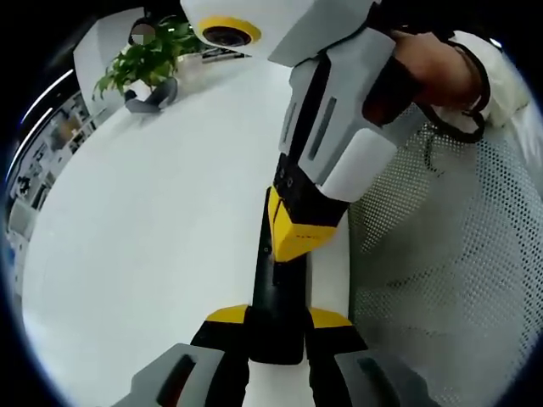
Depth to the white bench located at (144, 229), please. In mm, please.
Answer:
160 mm
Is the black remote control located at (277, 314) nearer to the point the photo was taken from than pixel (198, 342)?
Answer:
no
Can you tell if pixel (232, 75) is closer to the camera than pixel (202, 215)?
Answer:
no
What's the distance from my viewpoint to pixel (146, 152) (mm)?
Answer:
244 mm
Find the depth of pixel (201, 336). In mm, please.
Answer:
66 mm
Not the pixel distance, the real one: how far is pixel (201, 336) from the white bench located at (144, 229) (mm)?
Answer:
155 mm
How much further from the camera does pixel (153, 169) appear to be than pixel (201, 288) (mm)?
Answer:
85 mm
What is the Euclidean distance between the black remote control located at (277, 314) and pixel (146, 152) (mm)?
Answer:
333 mm
